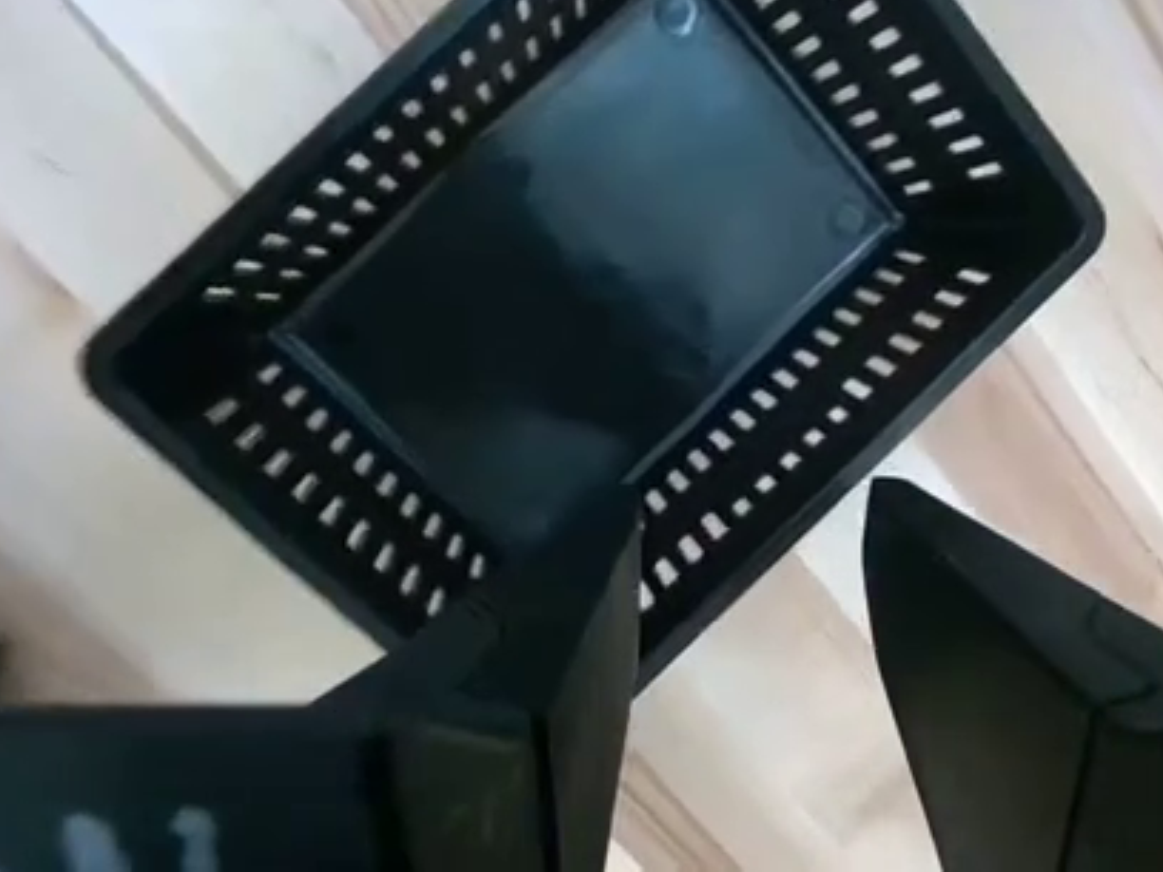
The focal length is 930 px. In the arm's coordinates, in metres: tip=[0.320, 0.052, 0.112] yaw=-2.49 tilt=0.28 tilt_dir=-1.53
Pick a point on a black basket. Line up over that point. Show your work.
Black basket: at (600, 303)
Where the gripper would land: (622, 373)
Error right in the picture ≈ -0.005 m
Error up in the picture ≈ 0.018 m
Picture right, in the arm's axes = (cos(yaw), sin(yaw)) = (cos(-2.49), sin(-2.49)) = (-0.795, -0.606)
Picture up, in the arm's axes = (-sin(yaw), cos(yaw)) = (0.606, -0.795)
Move = error right · picture right + error up · picture up = -0.005 · (-0.795, -0.606) + 0.018 · (0.606, -0.795) = (0.015, -0.011) m
Target = tip + move = (0.320, 0.052) + (0.015, -0.011) = (0.335, 0.041) m
Distance to move = √(0.015² + (-0.011)²) = 0.019 m
Already lined up (within 0.02 m)? 0.019 < 0.02, so yes
